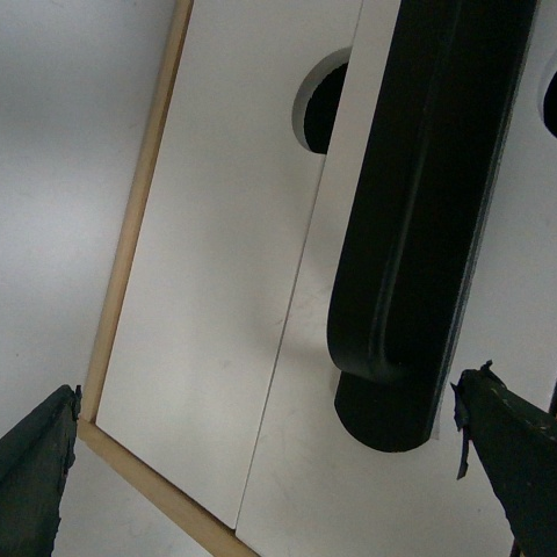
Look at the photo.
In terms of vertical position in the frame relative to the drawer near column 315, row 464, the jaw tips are further up.
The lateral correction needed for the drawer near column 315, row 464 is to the right.
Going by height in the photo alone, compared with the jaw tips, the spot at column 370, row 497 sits lower.
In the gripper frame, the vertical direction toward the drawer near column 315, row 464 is down.
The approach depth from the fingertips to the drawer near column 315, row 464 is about 14 mm.
